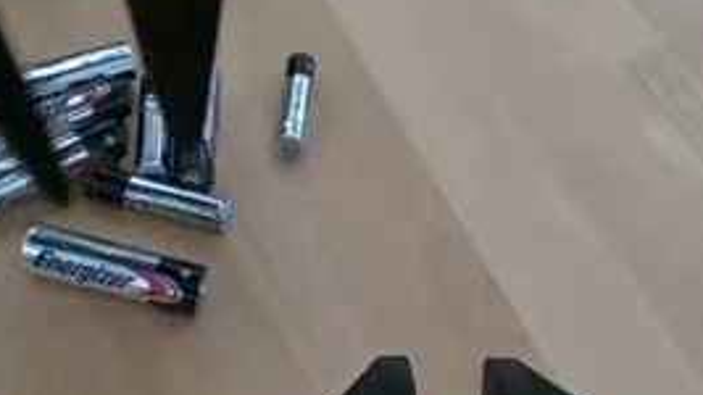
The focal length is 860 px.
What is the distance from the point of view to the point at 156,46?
0.210m

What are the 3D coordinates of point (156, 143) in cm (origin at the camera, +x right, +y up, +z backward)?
(-6.1, 1.7, -26.8)

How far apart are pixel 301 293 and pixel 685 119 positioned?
18.4cm

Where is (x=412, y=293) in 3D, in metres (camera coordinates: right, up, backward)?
(0.018, -0.029, -0.258)

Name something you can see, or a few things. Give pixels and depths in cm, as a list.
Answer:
- batteries [104, 183]: 25.6 cm

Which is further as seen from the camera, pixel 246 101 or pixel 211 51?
pixel 246 101

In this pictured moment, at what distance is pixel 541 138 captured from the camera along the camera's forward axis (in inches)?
12.40

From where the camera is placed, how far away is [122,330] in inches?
9.12

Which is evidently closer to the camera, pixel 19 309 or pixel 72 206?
pixel 19 309

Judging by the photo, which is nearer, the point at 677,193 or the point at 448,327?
the point at 448,327

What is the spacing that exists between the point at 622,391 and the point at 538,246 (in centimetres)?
5.5

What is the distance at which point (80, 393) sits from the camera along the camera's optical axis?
218mm

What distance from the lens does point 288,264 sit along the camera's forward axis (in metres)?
0.257

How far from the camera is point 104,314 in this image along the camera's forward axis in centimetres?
23.4

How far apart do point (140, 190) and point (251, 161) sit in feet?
0.134

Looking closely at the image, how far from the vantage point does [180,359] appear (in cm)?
22.9

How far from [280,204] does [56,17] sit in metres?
0.113

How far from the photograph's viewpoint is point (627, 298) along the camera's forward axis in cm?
27.3
